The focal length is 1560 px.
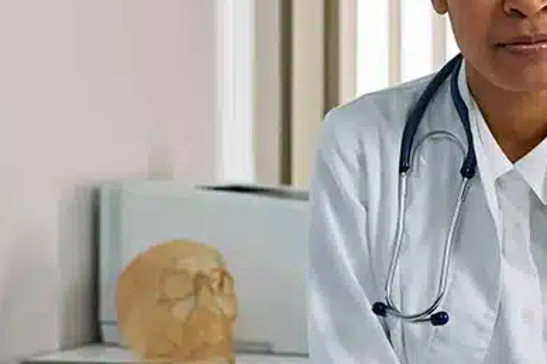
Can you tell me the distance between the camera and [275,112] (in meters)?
3.49

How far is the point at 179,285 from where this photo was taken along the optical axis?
2585mm

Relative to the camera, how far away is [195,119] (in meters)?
3.32

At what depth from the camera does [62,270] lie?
2784mm

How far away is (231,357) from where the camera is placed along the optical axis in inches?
102

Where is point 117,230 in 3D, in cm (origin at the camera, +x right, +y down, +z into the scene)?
(-28, 9, 285)

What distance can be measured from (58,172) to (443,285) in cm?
121

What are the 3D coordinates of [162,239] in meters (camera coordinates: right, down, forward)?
(-0.20, 0.10, 2.80)

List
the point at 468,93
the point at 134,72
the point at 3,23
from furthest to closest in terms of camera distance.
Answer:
1. the point at 134,72
2. the point at 3,23
3. the point at 468,93

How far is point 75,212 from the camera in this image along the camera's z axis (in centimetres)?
282

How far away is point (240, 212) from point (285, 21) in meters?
0.85

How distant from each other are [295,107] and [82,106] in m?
0.75

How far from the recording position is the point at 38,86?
265cm

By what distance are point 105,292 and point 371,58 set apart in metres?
0.90

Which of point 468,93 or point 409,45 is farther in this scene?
point 409,45

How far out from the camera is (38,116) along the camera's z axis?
8.75ft

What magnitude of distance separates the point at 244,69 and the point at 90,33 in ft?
2.38

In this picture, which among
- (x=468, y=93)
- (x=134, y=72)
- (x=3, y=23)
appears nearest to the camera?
(x=468, y=93)

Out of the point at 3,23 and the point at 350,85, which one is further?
the point at 350,85

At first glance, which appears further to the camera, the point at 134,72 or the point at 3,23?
the point at 134,72

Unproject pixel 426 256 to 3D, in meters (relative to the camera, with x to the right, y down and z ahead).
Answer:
(0.17, 0.08, 1.71)

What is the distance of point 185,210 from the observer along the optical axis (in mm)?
2785

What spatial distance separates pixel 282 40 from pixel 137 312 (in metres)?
1.05
